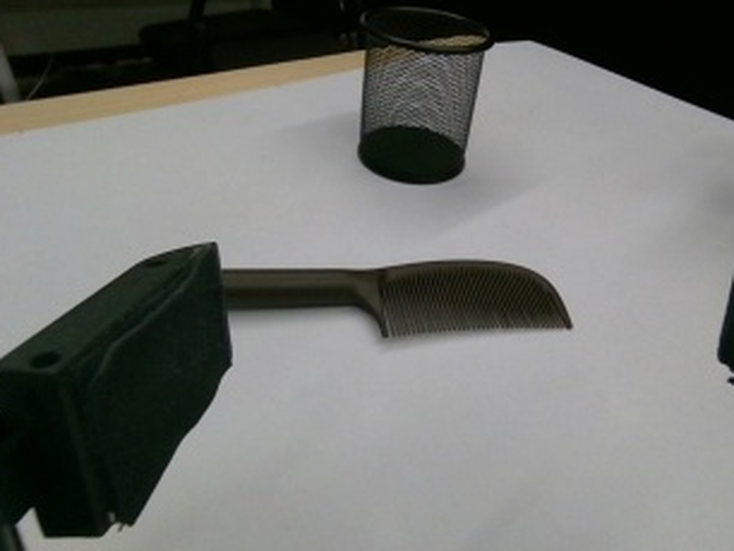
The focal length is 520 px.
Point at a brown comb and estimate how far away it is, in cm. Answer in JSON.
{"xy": [428, 295], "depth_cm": 27.8}
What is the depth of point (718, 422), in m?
0.249
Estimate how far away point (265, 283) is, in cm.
25.7
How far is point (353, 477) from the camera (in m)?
0.201
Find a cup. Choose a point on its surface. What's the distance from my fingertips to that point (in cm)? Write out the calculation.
Where the fingertips would meet: at (487, 273), depth: about 11.2 cm
Cup: at (440, 85), depth: about 33.3 cm
Ahead = object depth - fingertip depth = 33.3 - 11.2 = 22.1 cm
Right of the fingertips: about -1.1 cm
Down from the fingertips: about -11.7 cm
Straight-line distance = sqrt(ahead^2 + right^2 + down^2) = sqrt(22.1^2 + (-1.1)^2 + (-11.7)^2) = 25.0 cm
